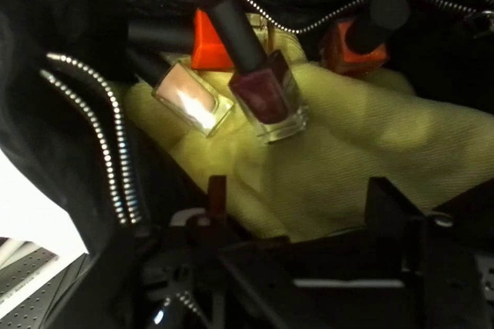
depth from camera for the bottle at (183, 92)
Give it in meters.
0.22 meters
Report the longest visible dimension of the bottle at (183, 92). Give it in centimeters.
7 centimeters
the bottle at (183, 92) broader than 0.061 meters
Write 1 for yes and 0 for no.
0
